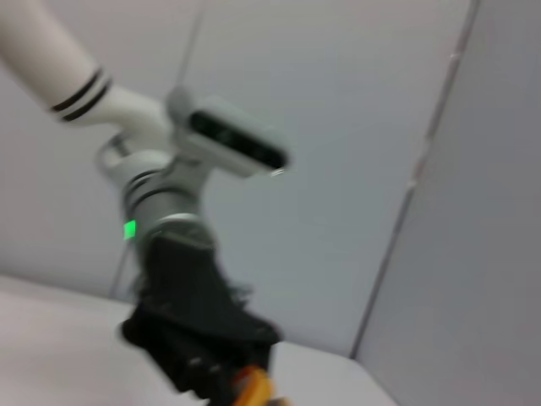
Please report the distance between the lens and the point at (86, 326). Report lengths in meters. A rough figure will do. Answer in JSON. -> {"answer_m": 0.69}
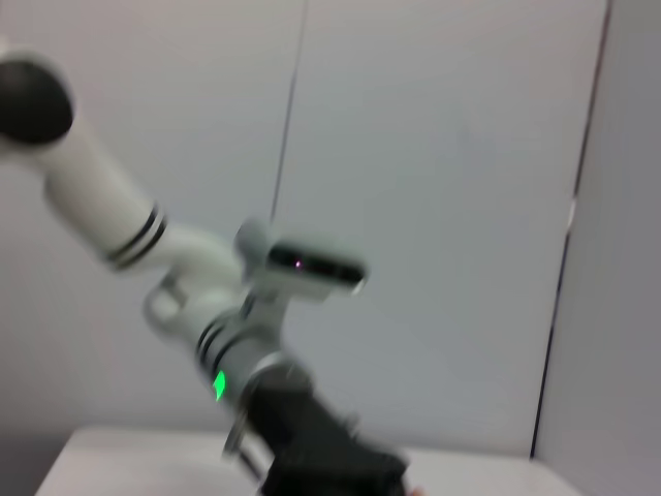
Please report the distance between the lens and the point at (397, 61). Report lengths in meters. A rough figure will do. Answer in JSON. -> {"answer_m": 0.84}
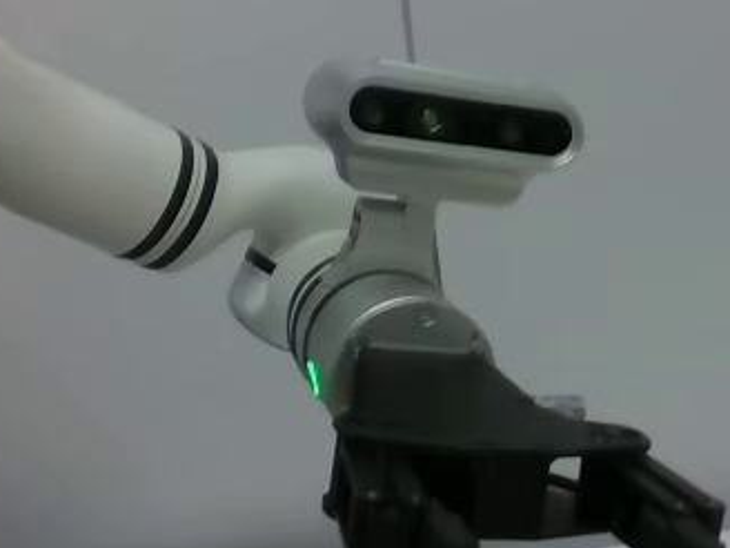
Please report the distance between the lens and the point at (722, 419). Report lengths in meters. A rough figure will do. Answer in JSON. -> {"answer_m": 0.88}
